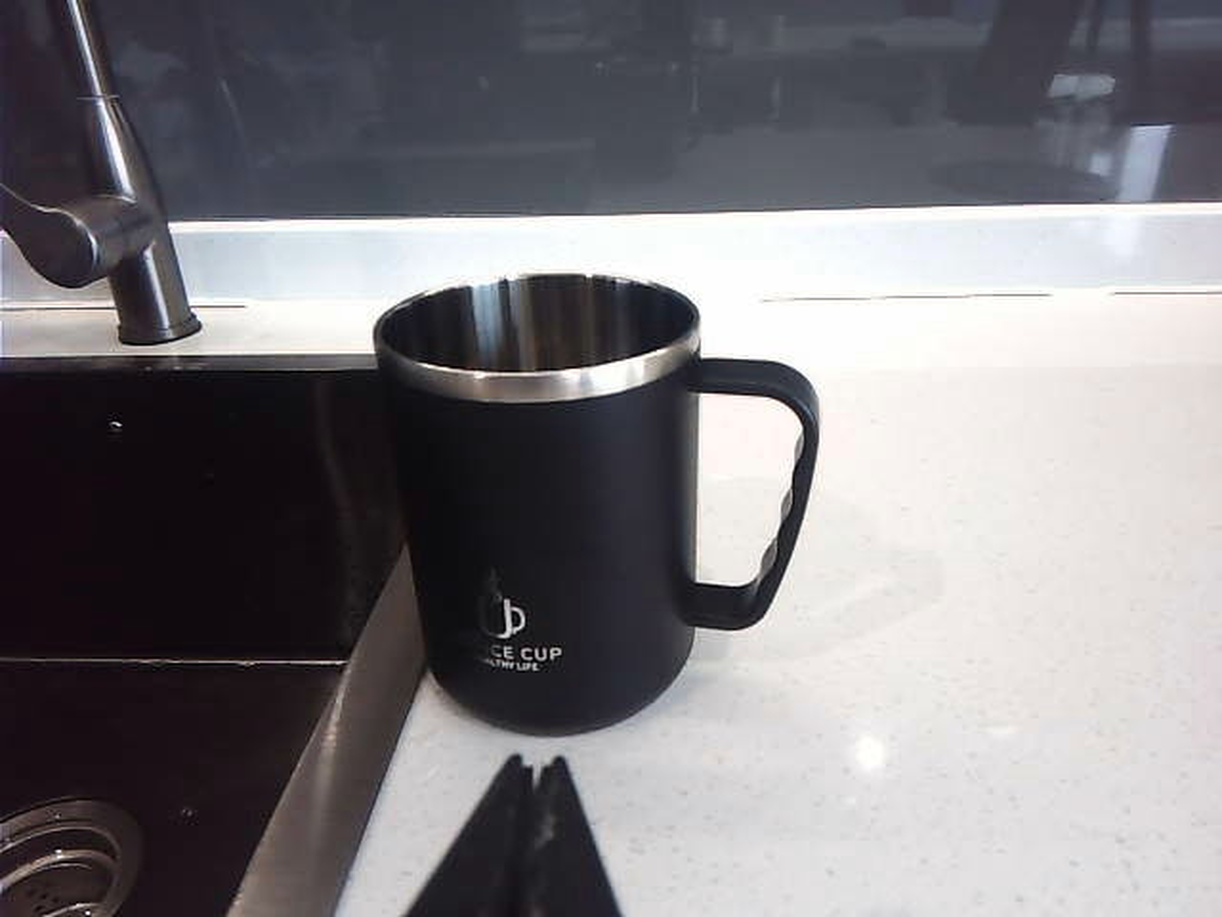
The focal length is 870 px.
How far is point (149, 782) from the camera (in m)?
0.491
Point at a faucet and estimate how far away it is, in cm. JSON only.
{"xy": [115, 213], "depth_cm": 49.7}
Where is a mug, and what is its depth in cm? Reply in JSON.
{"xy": [545, 505], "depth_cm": 20.2}
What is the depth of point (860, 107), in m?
0.562
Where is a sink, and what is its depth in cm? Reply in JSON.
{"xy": [182, 554], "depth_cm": 53.0}
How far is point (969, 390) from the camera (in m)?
0.452
